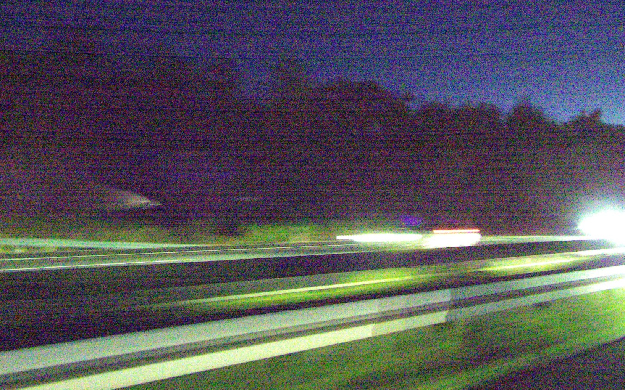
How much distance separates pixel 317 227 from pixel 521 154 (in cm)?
2976

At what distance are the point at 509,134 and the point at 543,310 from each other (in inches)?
1826

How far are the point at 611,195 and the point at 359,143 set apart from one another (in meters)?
48.4

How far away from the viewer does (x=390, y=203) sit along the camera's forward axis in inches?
1420

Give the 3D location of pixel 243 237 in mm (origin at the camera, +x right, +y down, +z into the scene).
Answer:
(-4826, 2823, 25744)

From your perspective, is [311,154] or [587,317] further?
[311,154]

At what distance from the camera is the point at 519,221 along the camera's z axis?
4564cm

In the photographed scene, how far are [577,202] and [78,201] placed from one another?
196ft

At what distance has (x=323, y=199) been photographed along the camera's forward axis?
103ft

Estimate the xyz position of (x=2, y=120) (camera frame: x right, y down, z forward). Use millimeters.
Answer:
(-19651, -4537, 23352)

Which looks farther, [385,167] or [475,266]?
[385,167]

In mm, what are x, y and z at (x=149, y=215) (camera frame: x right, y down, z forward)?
(-10798, 1352, 24572)

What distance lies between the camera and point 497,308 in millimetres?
3991

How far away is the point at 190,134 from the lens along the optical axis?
2595 cm

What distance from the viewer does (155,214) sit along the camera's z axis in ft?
81.7

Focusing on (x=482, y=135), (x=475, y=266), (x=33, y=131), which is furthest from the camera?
(x=482, y=135)

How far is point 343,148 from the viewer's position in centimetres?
3217

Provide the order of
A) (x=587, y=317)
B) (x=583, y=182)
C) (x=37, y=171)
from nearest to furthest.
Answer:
(x=587, y=317) < (x=37, y=171) < (x=583, y=182)

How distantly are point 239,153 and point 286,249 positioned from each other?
41.5ft

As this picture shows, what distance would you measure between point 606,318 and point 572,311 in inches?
16.4

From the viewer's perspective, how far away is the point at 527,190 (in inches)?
1869

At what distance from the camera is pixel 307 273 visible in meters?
5.96

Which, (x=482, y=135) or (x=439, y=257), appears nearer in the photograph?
(x=439, y=257)
